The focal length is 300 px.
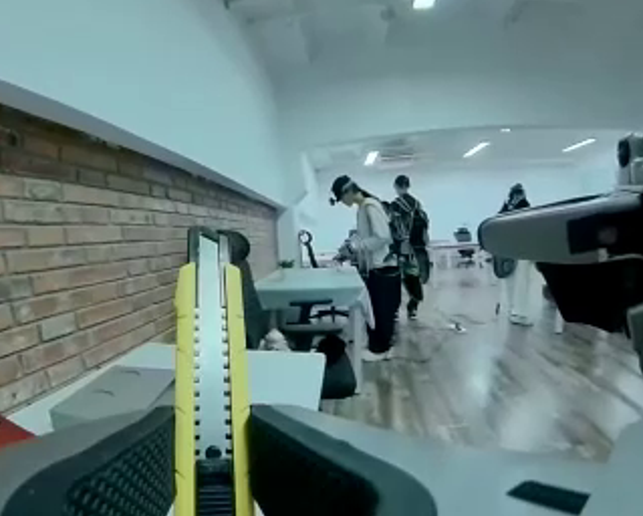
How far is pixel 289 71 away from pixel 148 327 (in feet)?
10.774

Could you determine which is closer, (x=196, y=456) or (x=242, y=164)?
(x=196, y=456)

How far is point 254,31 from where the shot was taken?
8.005ft

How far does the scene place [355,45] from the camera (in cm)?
312.4

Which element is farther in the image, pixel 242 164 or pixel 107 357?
pixel 242 164

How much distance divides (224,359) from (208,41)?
1750 mm

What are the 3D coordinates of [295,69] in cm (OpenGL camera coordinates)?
(-17.4, 211.3, -316.9)

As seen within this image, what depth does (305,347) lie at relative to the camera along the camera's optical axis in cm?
119.5

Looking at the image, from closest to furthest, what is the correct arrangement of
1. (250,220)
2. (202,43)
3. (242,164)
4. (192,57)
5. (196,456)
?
(196,456), (192,57), (202,43), (242,164), (250,220)

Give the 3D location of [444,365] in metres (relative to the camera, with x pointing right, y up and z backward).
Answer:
(1.014, -0.838, -2.470)

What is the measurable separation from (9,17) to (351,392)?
1579 mm

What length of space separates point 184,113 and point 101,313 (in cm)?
79.4

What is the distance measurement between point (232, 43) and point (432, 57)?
2.325 meters

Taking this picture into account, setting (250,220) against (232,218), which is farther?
(250,220)

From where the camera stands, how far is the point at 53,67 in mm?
393

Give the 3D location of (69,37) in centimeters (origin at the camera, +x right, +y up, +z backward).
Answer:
(-51.2, 52.0, -42.9)

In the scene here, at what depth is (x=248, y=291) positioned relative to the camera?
1.510 meters

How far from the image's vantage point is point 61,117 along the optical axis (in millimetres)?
479

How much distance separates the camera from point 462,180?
17.643 feet

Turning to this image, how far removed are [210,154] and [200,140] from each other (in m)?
0.104

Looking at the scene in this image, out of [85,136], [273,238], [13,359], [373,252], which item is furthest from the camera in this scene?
[273,238]

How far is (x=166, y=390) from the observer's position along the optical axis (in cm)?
51.6

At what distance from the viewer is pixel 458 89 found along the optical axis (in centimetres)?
309.0
